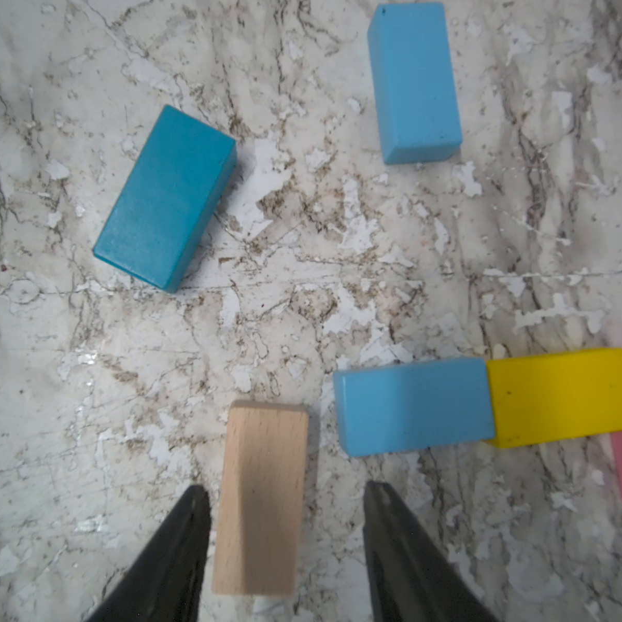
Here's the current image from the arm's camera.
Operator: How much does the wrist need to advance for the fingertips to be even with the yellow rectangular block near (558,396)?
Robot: About 45 mm
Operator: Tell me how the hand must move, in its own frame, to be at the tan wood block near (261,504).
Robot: Left by 7 mm, then down by 25 mm, then forward by 19 mm
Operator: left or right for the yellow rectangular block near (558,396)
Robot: Right
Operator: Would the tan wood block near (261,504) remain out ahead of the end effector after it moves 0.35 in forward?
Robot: Yes
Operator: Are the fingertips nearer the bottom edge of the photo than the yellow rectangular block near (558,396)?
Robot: Yes
